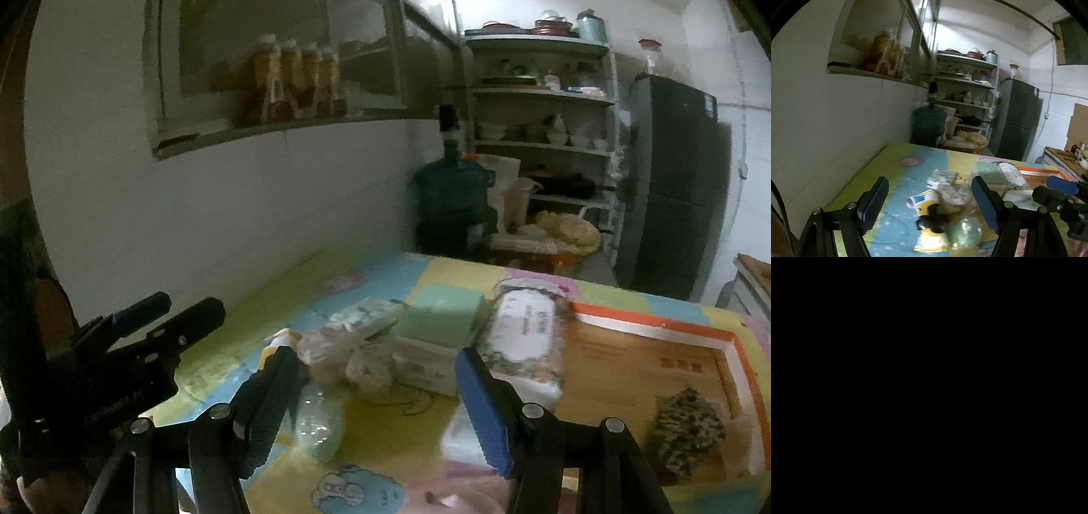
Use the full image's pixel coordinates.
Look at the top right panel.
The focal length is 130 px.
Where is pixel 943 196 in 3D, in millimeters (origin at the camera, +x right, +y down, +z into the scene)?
(24, 114, 201)

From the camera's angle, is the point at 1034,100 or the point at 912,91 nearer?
the point at 912,91

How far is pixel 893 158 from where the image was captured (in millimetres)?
420

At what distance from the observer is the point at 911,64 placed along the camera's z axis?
44.51 inches

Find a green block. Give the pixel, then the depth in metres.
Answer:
(989, 172), 0.271 metres

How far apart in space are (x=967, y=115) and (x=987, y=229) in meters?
2.140

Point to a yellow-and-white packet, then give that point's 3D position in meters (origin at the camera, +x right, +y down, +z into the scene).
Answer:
[930,235], at (0.000, 0.158, 0.148)

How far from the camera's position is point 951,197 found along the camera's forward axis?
0.195m

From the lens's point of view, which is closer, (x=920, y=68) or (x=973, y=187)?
(x=973, y=187)

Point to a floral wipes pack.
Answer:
(1014, 175)

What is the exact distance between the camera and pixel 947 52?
180.3cm

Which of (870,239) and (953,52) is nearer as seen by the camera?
(870,239)

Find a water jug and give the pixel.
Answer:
(929, 126)

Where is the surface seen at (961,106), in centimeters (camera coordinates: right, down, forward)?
(54.7, -38.4, 222.1)

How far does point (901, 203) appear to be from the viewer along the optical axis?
0.789 feet

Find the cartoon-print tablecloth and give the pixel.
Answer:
(894, 164)

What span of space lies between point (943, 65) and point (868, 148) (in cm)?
217.1

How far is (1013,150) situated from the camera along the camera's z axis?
1903mm

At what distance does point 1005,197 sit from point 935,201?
0.165 meters

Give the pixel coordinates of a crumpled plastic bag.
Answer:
(954,196)

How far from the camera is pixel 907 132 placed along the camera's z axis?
2.983ft

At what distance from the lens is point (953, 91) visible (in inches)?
86.38

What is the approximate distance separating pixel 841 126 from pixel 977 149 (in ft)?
3.454
